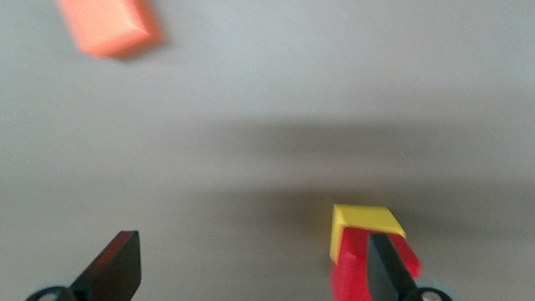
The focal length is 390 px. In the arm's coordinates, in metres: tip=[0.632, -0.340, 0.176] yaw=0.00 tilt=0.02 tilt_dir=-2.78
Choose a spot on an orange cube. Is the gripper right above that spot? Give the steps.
Orange cube: at (107, 10)
Going straight down, the gripper lands at: (271, 144)
Error right in the image ≈ -0.121 m
Error up in the image ≈ 0.116 m
Image right, in the arm's axes = (cos(yaw), sin(yaw)) = (cos(0.00), sin(0.00)) = (1.000, 0.000)
Image up, in the arm's axes = (-sin(yaw), cos(yaw)) = (0.000, 1.000)
Move = error right × image right + error up × image up = -0.121 × (1.000, 0.000) + 0.116 × (0.000, 1.000) = (-0.121, 0.116) m
New position = tip + move = (0.632, -0.340) + (-0.121, 0.116) = (0.511, -0.224) m
Length of the move = √((-0.121)² + 0.116²) = 0.168 m
Lined up (within 0.02 m)? 0.168 ≥ 0.02, so no
